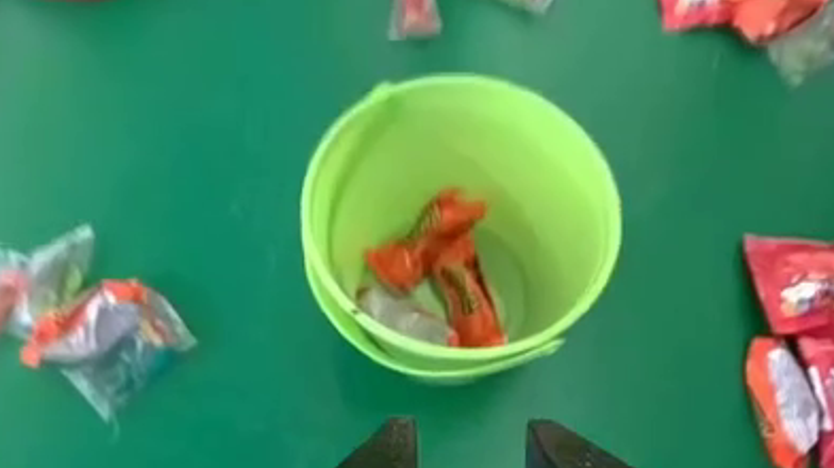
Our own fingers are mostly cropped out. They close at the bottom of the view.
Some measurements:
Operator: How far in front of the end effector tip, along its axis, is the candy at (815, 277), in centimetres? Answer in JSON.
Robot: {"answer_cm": 30.7}
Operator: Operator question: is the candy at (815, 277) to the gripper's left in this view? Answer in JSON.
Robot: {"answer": false}
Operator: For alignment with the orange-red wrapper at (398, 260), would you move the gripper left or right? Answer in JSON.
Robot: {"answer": "left"}
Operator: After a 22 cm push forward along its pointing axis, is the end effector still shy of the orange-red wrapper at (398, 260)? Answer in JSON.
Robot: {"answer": true}
